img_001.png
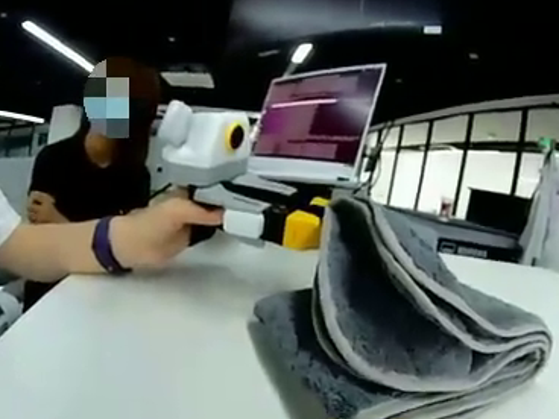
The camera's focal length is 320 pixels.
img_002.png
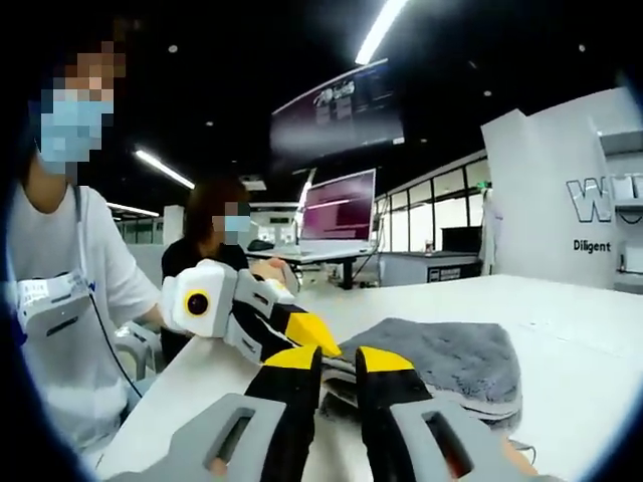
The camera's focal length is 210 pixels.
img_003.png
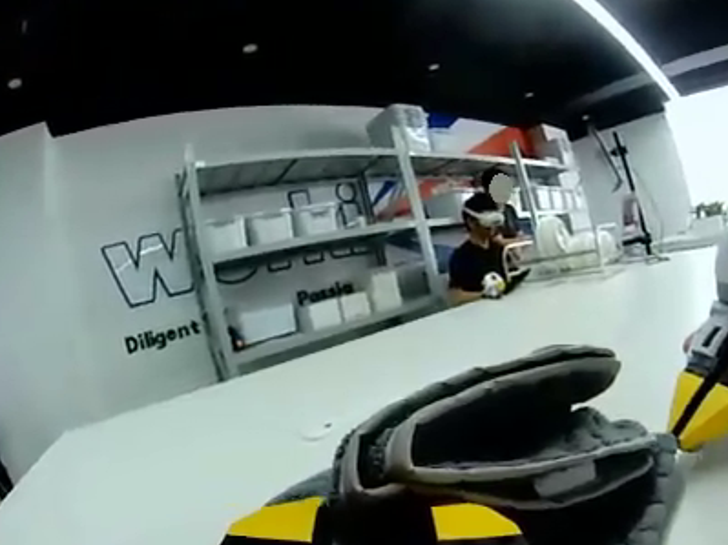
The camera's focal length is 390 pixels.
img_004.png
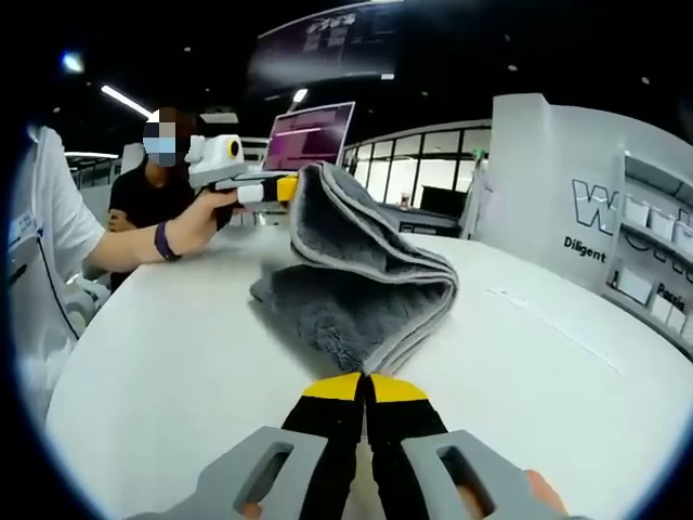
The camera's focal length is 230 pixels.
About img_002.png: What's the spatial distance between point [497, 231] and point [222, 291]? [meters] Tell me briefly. Roughly 2.86m in a straight line.
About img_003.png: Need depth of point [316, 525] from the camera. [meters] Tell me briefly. 0.08m from the camera.
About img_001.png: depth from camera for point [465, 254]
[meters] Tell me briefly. Estimated at 2.14m.
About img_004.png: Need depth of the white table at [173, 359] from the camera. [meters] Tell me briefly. The white table at [173, 359] sits about 0.12m away.
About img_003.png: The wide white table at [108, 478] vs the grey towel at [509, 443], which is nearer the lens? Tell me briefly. Going with the grey towel.
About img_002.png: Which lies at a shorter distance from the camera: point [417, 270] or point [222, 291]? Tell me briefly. Point [222, 291] is nearer.
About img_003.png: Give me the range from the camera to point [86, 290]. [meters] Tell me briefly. It's about 2.10m away.
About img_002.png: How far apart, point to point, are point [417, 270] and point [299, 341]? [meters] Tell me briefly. roughly 2.40m
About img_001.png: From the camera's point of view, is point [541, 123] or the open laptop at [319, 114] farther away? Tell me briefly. Point [541, 123] sits farther back.
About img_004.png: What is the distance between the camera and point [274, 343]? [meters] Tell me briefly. That's 0.17m.
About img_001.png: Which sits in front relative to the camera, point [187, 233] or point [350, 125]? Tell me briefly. Going with point [187, 233].
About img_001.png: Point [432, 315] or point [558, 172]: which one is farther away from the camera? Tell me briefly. The more distant is point [558, 172].
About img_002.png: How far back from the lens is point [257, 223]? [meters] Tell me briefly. Roughly 5.25m.
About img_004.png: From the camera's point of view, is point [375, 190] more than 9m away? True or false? false
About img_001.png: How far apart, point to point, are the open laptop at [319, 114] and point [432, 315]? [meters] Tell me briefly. approx 0.61m
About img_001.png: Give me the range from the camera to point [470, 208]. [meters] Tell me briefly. 3.72m from the camera.
